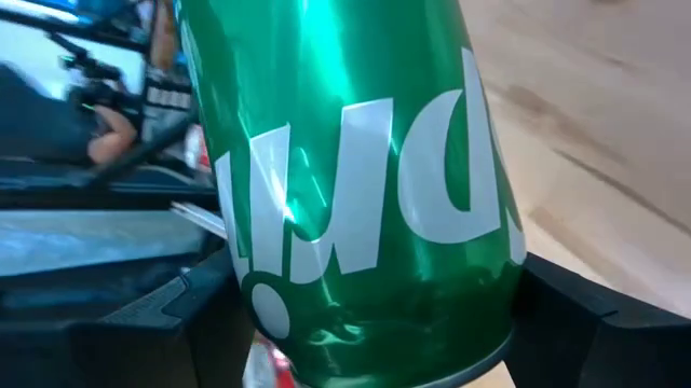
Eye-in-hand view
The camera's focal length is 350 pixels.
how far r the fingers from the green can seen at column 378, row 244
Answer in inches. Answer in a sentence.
From the end effector fingertips to the green can seen at column 378, row 244 it is 2.0 in.

